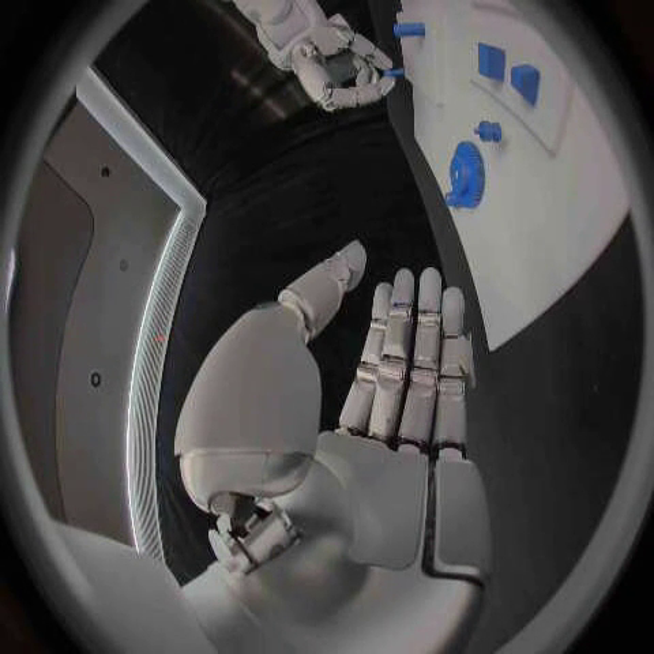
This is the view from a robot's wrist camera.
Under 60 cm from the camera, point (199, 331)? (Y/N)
N

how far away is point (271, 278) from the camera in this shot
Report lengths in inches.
28.6 in.

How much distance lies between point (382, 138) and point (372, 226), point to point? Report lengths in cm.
It comes to 39.9 cm.

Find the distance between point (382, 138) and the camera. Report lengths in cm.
Estimated at 64.1 cm.

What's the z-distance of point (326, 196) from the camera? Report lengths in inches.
27.2 in, roughly.

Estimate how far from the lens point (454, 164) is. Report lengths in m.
About 0.136 m from the camera.

